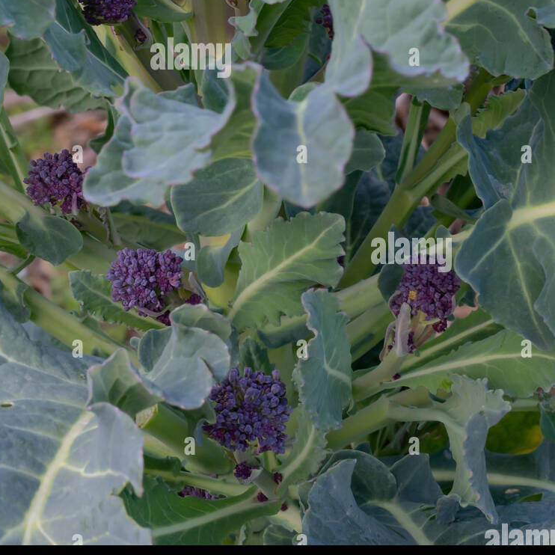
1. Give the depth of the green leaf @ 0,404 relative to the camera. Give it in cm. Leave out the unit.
55.0
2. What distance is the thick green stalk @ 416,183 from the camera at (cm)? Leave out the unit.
70.4
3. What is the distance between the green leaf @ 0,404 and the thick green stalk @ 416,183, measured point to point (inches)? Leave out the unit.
9.5
